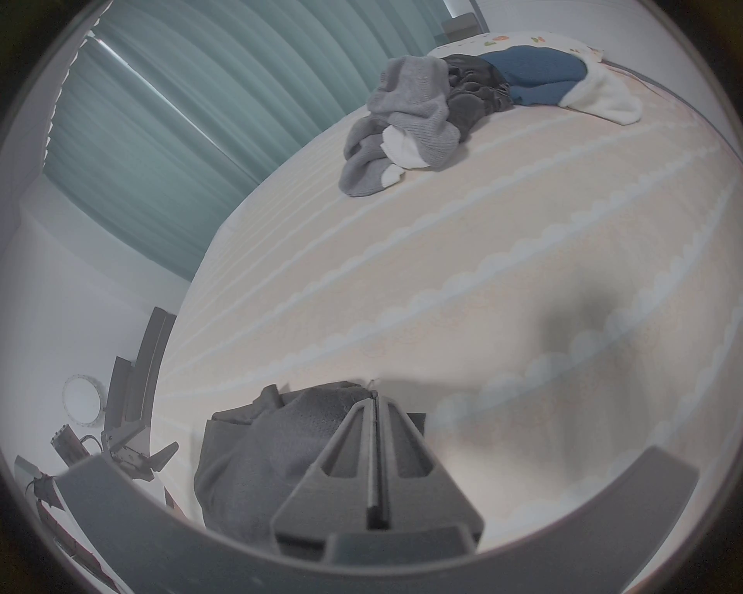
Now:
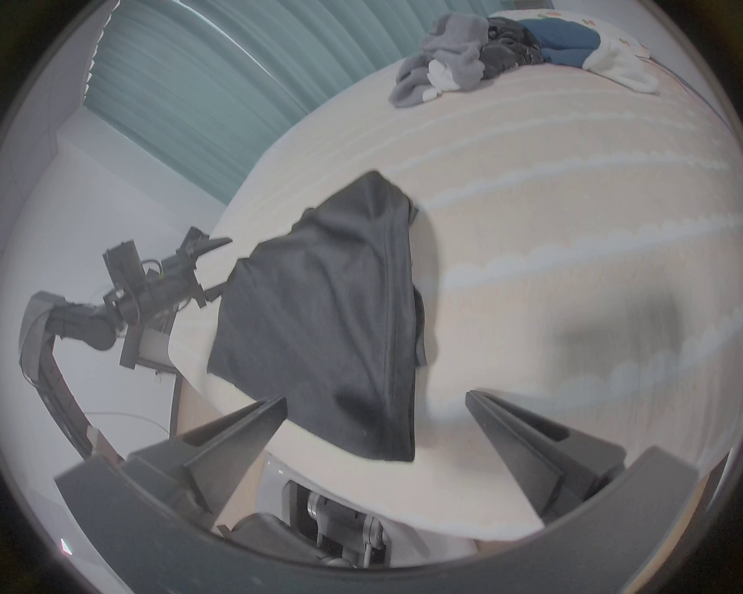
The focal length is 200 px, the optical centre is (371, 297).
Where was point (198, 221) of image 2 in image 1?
[162, 301]
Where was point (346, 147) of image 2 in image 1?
[297, 260]
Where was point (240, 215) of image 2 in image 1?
[197, 320]
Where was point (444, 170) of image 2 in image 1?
[445, 352]
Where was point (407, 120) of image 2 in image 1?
[368, 224]
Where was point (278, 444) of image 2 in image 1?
out of view
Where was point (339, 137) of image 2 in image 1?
[288, 238]
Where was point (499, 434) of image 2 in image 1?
on the gripper
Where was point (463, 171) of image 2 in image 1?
[474, 358]
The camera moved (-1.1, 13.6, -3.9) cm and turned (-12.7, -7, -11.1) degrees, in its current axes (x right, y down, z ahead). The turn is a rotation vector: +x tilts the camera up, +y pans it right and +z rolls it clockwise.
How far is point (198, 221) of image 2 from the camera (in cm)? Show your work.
Match in image 1: (162, 301)
Lens distortion: too large to triangulate
Depth: about 176.8 cm
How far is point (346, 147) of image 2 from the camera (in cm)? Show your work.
Match in image 1: (297, 260)
Lens distortion: too large to triangulate
Depth: about 30.3 cm
